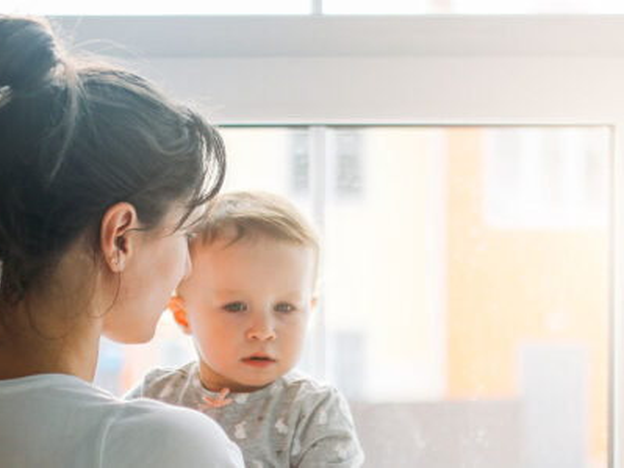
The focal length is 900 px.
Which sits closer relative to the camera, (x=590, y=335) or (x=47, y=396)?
(x=47, y=396)

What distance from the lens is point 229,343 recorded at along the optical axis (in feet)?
3.57

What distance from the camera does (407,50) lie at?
3.73 feet

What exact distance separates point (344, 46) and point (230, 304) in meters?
0.35

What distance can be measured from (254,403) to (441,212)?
13.8 inches

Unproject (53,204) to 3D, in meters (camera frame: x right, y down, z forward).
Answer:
(-0.21, -0.02, 0.74)

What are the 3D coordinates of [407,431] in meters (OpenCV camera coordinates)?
(0.13, 0.26, 1.20)

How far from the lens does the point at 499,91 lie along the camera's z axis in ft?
3.74

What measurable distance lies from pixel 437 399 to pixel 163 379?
363 mm

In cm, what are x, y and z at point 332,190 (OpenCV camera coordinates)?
(3, -6, 119)

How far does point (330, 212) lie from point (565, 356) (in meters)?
0.36

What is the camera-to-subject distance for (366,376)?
1.20 meters

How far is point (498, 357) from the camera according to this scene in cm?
120

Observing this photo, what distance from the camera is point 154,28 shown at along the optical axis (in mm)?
1123

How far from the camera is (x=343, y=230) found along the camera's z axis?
119 centimetres

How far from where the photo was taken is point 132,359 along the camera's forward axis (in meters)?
1.21

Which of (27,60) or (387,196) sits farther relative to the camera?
(387,196)

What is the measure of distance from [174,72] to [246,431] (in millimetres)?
458

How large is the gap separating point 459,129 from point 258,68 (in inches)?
10.7

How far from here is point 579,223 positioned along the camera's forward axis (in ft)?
3.87
